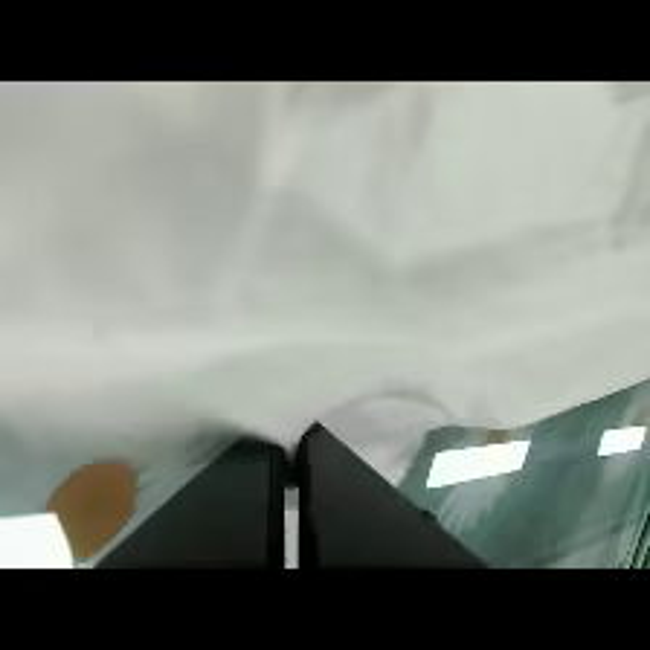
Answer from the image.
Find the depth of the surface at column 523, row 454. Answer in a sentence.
The surface at column 523, row 454 has a depth from the camera of 53.1 centimeters.

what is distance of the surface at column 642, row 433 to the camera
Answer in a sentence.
The depth of the surface at column 642, row 433 is 72.9 centimeters.

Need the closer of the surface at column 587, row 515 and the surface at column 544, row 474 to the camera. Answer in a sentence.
Comparing how far the surface at column 587, row 515 and the surface at column 544, row 474 are from the camera, the nearer is the surface at column 544, row 474.

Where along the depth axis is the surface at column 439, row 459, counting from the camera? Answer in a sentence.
From the lens, the surface at column 439, row 459 is about 44.2 centimeters away.

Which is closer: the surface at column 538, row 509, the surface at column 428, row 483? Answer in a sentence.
Between the surface at column 538, row 509 and the surface at column 428, row 483, the one closer to the camera is the surface at column 428, row 483.

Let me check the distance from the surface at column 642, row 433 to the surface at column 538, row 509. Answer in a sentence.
Going straight from the surface at column 642, row 433 to the surface at column 538, row 509 covers 21.4 centimeters.

